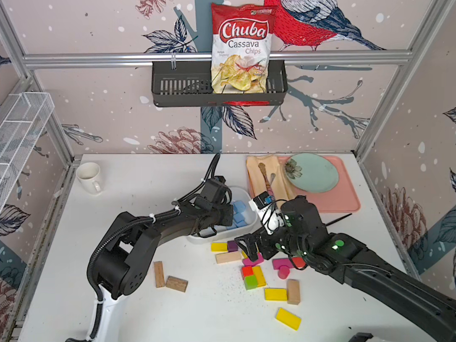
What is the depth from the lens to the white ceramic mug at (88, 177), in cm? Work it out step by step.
Physical span ≈ 11.0 cm
Edge pixels: (88, 161), (88, 193)
Span in the image = 193 - 161 = 32 px
Focal length ≈ 310 px
Depth = focal length * physical span / span in the image = 310 * 11.0 / 32 = 106.6 cm
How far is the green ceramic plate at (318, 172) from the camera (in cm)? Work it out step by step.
Physical span ≈ 13.8 cm
Edge pixels: (300, 175), (336, 168)
Span in the image = sqrt((336 - 300)^2 + (175 - 168)^2) = 37 px
Depth = focal length * physical span / span in the image = 310 * 13.8 / 37 = 115.6 cm
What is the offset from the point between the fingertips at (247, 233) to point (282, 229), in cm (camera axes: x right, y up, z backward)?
6.2, 2.7, 10.5
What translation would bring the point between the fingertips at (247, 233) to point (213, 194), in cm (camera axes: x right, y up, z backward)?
-8.9, 10.1, 1.1
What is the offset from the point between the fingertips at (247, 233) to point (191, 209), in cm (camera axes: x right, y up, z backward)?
-14.4, 6.7, 5.8
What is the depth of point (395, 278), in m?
0.50
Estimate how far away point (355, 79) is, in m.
1.03
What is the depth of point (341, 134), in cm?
120.2
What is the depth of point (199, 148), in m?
1.25
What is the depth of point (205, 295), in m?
0.88
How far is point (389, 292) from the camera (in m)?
0.49
